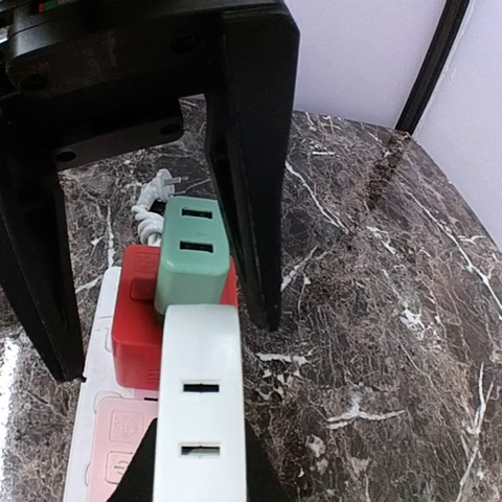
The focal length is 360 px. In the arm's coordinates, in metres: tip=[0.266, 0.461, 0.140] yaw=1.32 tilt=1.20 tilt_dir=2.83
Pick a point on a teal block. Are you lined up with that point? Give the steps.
Teal block: at (194, 267)
Spot straight below the gripper: (200, 433)
Error right in the image ≈ -0.003 m
Error up in the image ≈ 0.058 m
Image right, in the arm's axes = (cos(yaw), sin(yaw)) = (cos(1.32), sin(1.32)) = (0.248, 0.969)
Image up, in the arm's axes = (-sin(yaw), cos(yaw)) = (-0.969, 0.248)
Move = error right × image right + error up × image up = -0.003 × (0.248, 0.969) + 0.058 × (-0.969, 0.248) = (-0.057, 0.011) m
Target = tip + move = (0.266, 0.461) + (-0.057, 0.011) = (0.209, 0.472) m
Length of the move = √((-0.057)² + 0.011²) = 0.058 m
Lined up (within 0.02 m)? 0.058 ≥ 0.02, so no
